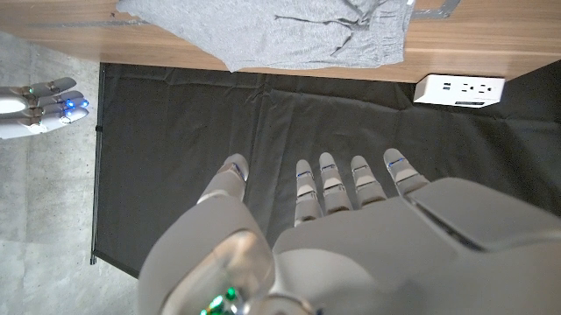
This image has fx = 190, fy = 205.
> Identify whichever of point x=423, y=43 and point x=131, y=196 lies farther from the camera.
Point x=131, y=196.
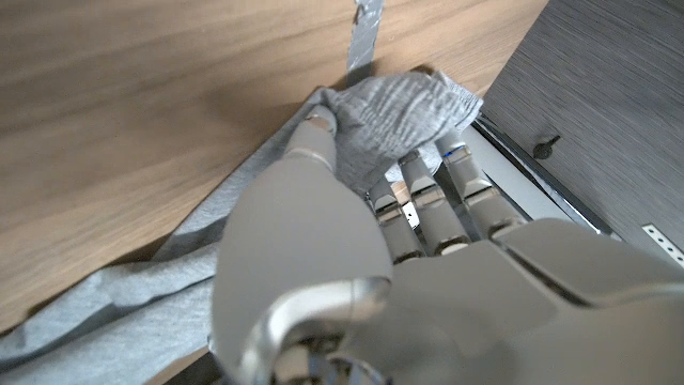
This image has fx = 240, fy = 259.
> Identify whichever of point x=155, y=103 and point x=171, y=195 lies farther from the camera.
Point x=171, y=195.
